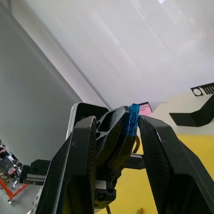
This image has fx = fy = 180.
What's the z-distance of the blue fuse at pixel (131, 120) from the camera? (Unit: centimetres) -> 10.0 centimetres
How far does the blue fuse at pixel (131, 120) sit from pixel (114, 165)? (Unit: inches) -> 1.5 inches
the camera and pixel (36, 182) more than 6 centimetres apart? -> yep
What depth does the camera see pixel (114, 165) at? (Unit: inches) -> 4.6 inches
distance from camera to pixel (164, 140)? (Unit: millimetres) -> 70 millimetres
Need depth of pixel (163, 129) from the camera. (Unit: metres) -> 0.076 metres
